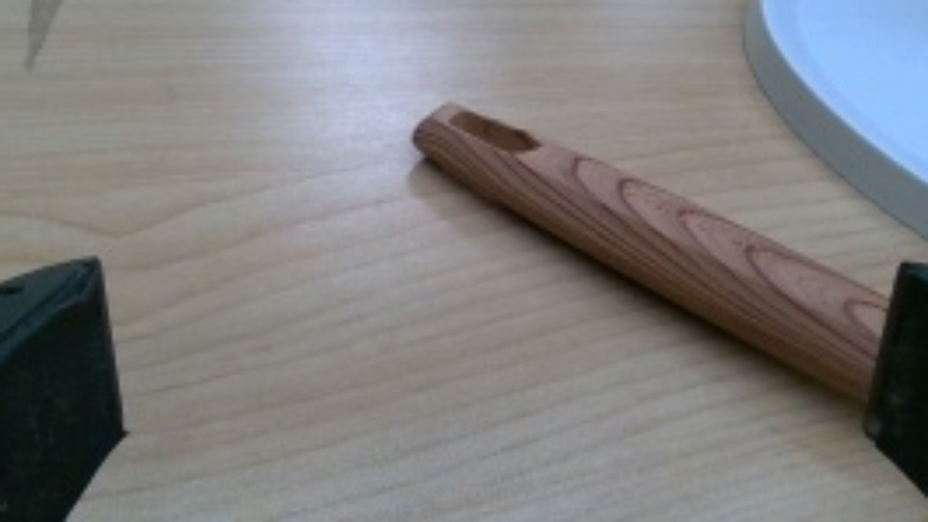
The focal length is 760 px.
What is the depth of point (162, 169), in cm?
17.4
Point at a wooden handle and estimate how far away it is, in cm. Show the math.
Position in the image: (737, 278)
Edges: (635, 277), (674, 198)
Apparent span = √((674 - 635)² + (277 - 198)²) = 88 px
Real span ≈ 1.8 cm
Depth = focal length × real span / apparent span = 760 × 1.8 / 88 = 15.5 cm
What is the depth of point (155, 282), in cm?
15.1
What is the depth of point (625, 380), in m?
0.15
